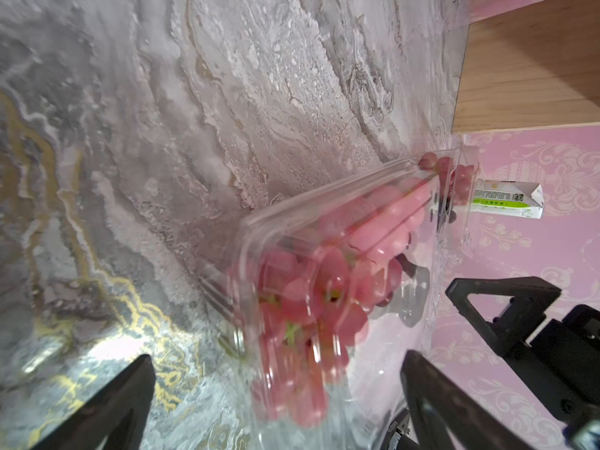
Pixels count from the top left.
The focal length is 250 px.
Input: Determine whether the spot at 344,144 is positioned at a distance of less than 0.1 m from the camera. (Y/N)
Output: N
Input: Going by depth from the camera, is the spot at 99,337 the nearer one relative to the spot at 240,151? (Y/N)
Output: Y
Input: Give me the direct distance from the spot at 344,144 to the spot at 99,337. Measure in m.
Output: 0.204
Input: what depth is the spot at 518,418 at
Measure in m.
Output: 0.619
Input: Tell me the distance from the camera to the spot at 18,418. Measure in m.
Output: 0.081
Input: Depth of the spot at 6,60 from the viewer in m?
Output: 0.067
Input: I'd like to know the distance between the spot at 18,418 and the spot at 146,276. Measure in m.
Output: 0.058
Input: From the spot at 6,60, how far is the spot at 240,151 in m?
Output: 0.090
